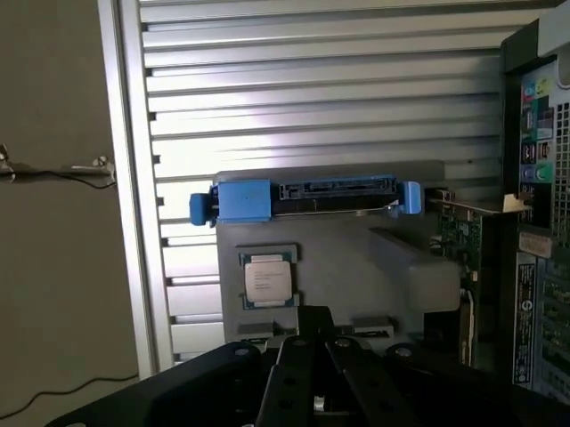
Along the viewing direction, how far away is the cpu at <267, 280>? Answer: Approximately 31.5 cm.
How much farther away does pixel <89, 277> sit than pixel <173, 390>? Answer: 106.5 cm behind.
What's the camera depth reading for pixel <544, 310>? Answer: 30.9 cm from the camera.
